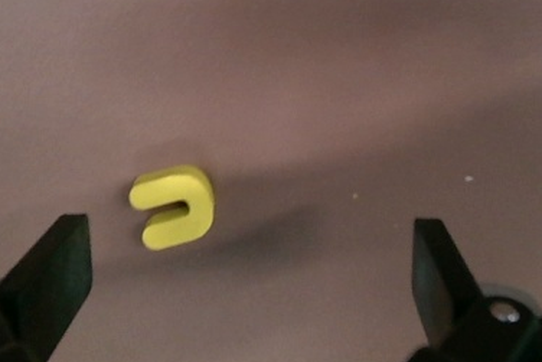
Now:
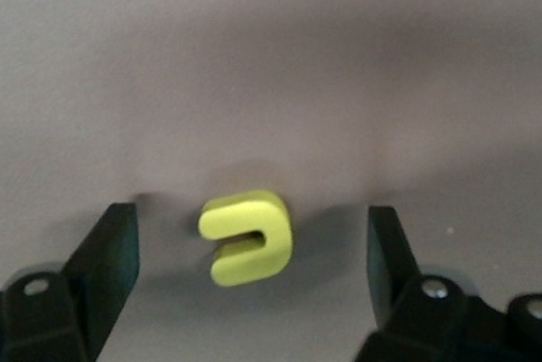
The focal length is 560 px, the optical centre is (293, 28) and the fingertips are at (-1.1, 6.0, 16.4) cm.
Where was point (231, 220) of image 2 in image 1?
[159, 192]
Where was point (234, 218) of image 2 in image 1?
[161, 190]
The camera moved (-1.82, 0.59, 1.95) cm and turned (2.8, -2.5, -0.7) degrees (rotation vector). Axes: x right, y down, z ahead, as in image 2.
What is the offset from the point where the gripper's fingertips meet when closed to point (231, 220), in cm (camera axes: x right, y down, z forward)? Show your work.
In image 1: (159, 192)
Lens distortion: small
With the camera's turn undone = (159, 192) rotated by (-2.8, 2.5, 0.7) degrees = (181, 219)
Shift in x = 181 - 231 = -50 px
Pixels from centre = 181 - 293 = -112 px
Depth = (focal length × move right - pixels from centre × move ahead) / shift = (560 × (-1.82) - (-112) × 1.95) / (-50) = (-1019.2 - (-218.4)) / (-50) = -800.8 / (-50) = 16.0 cm
Right of the camera = (x - centre x) × depth / focal length = (231 - 293) × 16.0 / 560 = -1.8 cm
Down from the camera = (y - centre y) × depth / focal length = (220 - 28) × 16.0 / 560 = 5.5 cm
From the fingertips = (right, down, depth) - fingertips = (-1.8, 5.5, 16.0) - (-1.1, 6.0, 16.4) = (-0.7, -0.5, -0.4) cm
Is that point where the fingertips would close? yes
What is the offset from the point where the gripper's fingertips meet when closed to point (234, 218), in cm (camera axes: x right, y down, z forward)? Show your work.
In image 1: (161, 190)
Lens distortion: small
With the camera's turn undone = (161, 190) rotated by (-2.8, 2.5, 0.7) degrees = (183, 217)
Shift in x = 183 - 234 = -51 px
Pixels from centre = 183 - 293 = -110 px
Depth = (focal length × move right - pixels from centre × move ahead) / shift = (560 × (-1.82) - (-110) × 1.95) / (-51) = (-1019.2 - (-214.5)) / (-51) = -804.7 / (-51) = 15.8 cm
Right of the camera = (x - centre x) × depth / focal length = (234 - 293) × 15.8 / 560 = -1.7 cm
Down from the camera = (y - centre y) × depth / focal length = (218 - 28) × 15.8 / 560 = 5.4 cm
From the fingertips = (right, down, depth) - fingertips = (-1.7, 5.4, 15.8) - (-1.1, 6.0, 16.4) = (-0.6, -0.6, -0.6) cm
Is that point where the fingertips would close? yes
